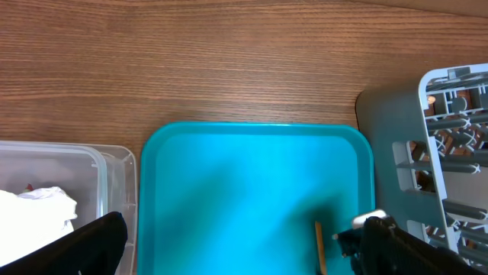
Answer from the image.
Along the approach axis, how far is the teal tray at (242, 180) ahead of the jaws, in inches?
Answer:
About 7.6 in along the axis.
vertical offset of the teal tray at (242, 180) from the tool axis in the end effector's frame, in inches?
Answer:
You'd move 4.7 in down.
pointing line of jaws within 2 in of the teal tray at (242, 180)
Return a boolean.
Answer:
False
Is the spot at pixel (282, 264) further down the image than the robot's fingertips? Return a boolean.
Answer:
True.
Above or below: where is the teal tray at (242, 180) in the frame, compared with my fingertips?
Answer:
The teal tray at (242, 180) appears above the fingertips in the frame.
